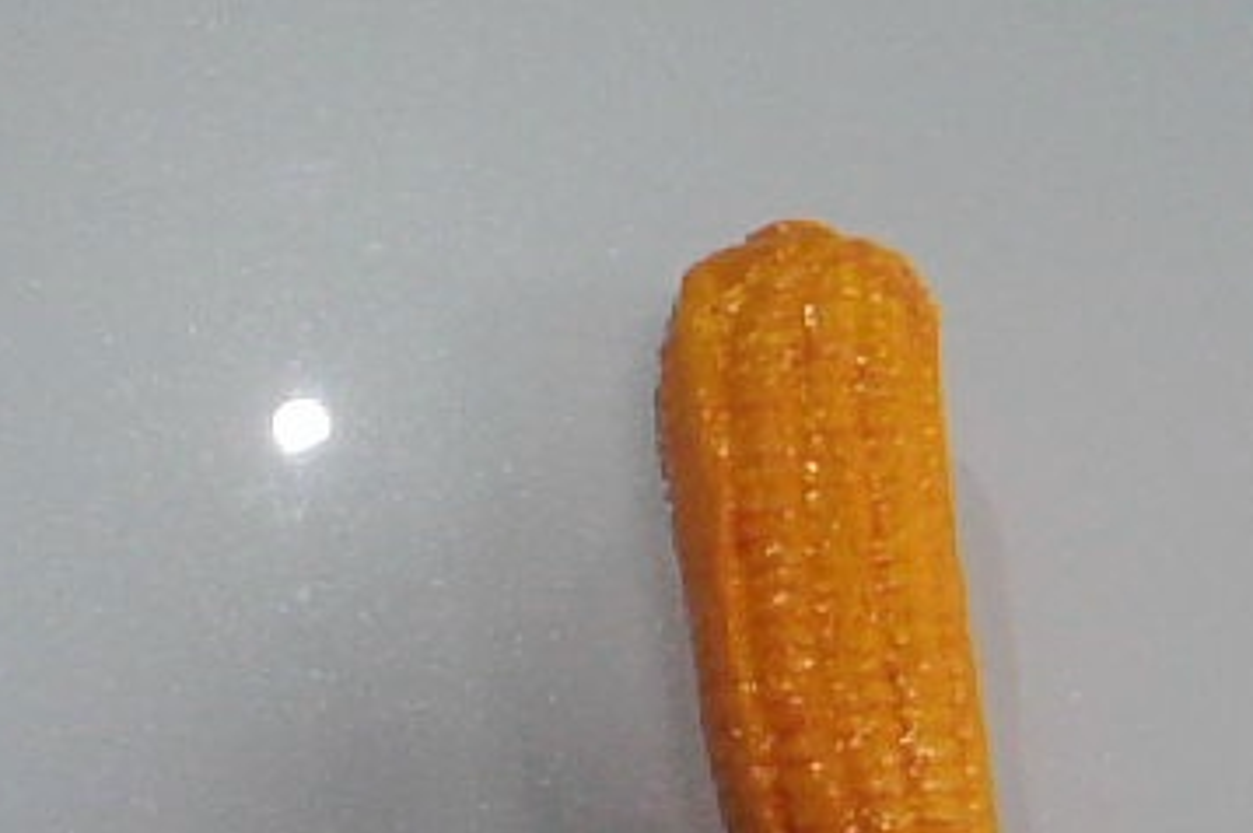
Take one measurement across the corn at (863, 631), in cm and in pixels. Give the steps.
Real size ≈ 4.0 cm
Edge pixels: (693, 652), (964, 619)
Size in the image = √((964 − 693)² + (652 − 619)²) = 273 px
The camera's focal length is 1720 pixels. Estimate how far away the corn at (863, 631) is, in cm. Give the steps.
Depth = focal length × real size ÷ size in the image = 1720 × 4.0 ÷ 273 = 25.2 cm
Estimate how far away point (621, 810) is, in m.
0.286
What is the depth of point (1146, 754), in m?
0.279
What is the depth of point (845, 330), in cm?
26.6
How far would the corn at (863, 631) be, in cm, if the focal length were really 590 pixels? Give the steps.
Depth = focal length × real size ÷ size in the image = 590 × 4.0 ÷ 273 = 8.6 cm
